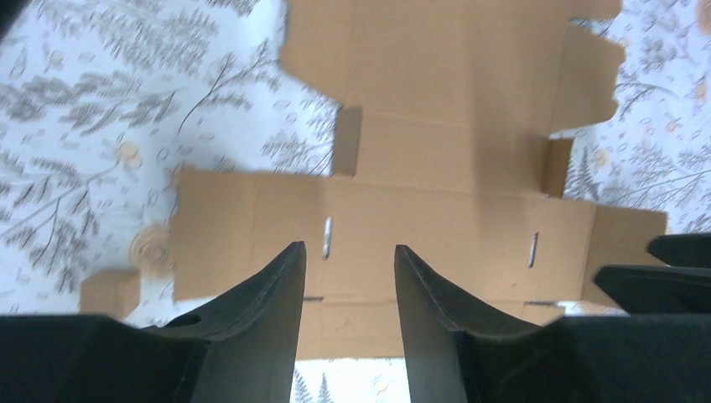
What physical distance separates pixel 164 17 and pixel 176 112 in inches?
2.36

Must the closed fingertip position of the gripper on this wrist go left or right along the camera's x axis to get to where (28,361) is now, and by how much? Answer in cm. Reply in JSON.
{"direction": "left", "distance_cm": 2.6}

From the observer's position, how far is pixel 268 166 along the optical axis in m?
0.255

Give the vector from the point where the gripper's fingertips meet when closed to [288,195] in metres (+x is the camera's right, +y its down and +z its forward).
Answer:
(-0.048, -0.026, 0.111)

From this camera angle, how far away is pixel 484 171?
0.288m

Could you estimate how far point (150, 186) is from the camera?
242mm

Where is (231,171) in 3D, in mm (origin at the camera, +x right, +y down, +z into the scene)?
(-87, -24, 251)

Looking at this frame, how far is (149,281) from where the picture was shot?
0.249m

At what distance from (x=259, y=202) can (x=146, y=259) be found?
86 millimetres

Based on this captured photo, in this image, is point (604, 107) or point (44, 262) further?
point (604, 107)

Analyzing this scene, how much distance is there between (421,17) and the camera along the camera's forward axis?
263 mm

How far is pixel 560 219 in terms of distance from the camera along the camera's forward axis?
0.306 m

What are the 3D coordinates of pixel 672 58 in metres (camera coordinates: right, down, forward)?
(0.275, -0.128, 0.311)

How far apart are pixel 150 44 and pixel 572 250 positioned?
36.2cm

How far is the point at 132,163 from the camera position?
23.7cm

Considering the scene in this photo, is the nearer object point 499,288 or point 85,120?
point 85,120

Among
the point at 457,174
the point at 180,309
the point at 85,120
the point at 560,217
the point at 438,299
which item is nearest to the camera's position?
the point at 438,299

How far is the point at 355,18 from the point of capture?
25.4 cm

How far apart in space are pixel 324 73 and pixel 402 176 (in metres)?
0.094

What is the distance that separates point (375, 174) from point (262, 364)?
20.4 cm

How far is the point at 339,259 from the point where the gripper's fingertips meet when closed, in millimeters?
126

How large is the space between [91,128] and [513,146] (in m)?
0.304

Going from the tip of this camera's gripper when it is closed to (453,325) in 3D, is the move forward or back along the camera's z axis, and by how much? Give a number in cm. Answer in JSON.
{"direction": "back", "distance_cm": 7.9}

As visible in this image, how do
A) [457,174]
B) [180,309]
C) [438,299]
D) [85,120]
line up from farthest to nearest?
[457,174], [180,309], [85,120], [438,299]

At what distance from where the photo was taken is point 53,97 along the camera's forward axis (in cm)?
22.4

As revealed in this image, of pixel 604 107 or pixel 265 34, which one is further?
pixel 604 107

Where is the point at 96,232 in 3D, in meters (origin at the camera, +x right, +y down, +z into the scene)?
(-0.175, 0.018, 0.238)
